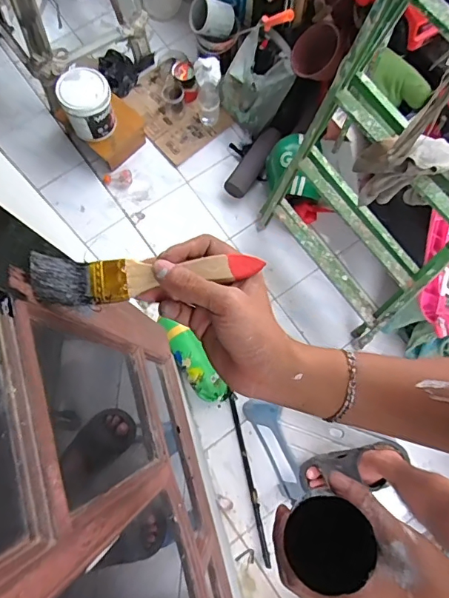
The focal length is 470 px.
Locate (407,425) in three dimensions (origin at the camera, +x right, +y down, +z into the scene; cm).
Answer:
(13.7, 9.4, 35.0)

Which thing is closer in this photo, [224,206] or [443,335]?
[443,335]

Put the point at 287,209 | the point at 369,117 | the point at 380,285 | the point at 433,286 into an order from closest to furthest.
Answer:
the point at 369,117 < the point at 433,286 < the point at 287,209 < the point at 380,285

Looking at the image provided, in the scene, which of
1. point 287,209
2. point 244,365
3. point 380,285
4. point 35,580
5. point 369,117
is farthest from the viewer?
point 380,285

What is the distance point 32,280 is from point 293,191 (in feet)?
4.982

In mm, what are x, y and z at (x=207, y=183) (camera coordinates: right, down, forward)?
(-72, -473, 1927)

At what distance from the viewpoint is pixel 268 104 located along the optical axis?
6.092 ft

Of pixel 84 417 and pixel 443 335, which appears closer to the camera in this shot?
pixel 443 335

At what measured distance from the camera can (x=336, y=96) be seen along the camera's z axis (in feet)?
3.558

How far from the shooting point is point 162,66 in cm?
205.0

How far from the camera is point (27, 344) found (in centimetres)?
28.9

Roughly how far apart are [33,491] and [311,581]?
180 millimetres

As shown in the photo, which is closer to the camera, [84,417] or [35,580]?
[35,580]

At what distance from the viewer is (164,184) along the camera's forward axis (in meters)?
1.916

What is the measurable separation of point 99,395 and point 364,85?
138.6 centimetres

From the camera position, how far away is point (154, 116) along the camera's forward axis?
1.937 m

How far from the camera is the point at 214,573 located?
71.0 cm

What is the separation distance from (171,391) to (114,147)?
1.351 m

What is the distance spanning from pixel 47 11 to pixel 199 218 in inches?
46.92

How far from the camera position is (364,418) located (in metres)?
0.355

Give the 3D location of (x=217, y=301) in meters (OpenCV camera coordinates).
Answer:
(-0.005, 0.002, 0.322)

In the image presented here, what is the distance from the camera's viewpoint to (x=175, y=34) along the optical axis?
2125mm

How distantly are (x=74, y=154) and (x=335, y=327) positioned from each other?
4.187 ft
